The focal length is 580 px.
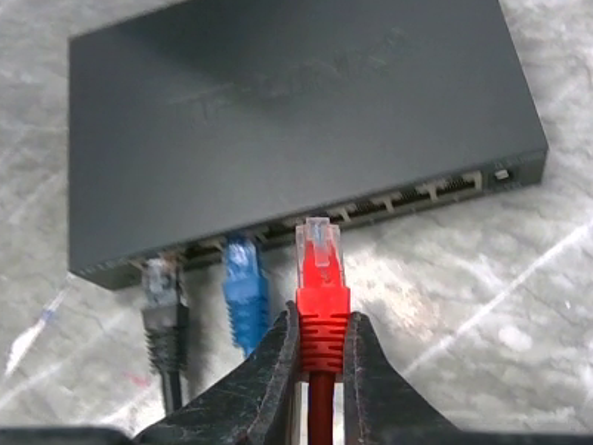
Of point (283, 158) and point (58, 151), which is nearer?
point (283, 158)

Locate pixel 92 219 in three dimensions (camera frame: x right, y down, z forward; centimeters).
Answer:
(-6.9, -0.1, 20.4)

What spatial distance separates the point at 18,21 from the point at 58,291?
144 mm

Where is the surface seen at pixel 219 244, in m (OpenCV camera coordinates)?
(-0.025, 0.008, 0.195)

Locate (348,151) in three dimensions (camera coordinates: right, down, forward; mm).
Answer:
(17, -22, 185)

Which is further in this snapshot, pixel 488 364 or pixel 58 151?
pixel 58 151

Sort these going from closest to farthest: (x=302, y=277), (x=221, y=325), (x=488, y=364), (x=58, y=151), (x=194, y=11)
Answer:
1. (x=302, y=277)
2. (x=488, y=364)
3. (x=221, y=325)
4. (x=194, y=11)
5. (x=58, y=151)

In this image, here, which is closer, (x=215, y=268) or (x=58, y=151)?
(x=215, y=268)

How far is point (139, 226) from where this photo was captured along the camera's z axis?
19.8 cm

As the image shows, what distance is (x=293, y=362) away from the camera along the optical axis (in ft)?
0.371

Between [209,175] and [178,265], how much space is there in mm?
32

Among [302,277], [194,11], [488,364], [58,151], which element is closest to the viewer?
[302,277]

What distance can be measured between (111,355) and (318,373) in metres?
0.106

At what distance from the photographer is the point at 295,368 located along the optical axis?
11.7 centimetres

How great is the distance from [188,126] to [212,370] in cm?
8.4

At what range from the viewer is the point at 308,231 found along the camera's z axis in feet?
0.503

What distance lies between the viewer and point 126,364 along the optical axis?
0.209 metres

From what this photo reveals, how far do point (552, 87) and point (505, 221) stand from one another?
5.2cm

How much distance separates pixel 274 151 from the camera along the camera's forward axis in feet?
0.633

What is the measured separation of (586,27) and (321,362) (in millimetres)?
158

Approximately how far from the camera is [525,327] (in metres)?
0.173

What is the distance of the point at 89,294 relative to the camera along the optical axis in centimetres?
22.5

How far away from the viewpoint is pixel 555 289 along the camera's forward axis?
175 millimetres
